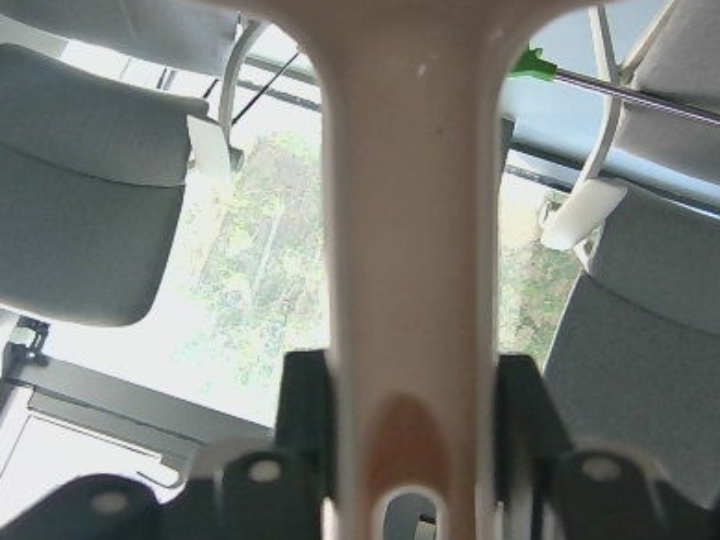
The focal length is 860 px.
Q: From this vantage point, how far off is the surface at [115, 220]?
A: approximately 4.6 ft
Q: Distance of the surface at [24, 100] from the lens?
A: approximately 4.5 ft
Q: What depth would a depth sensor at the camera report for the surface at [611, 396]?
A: approximately 4.0 ft
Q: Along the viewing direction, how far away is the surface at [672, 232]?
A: approximately 4.1 ft
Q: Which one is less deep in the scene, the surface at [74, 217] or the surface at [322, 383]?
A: the surface at [322, 383]
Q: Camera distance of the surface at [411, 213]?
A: approximately 0.4 ft
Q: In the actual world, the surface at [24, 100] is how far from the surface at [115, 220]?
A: approximately 0.8 ft
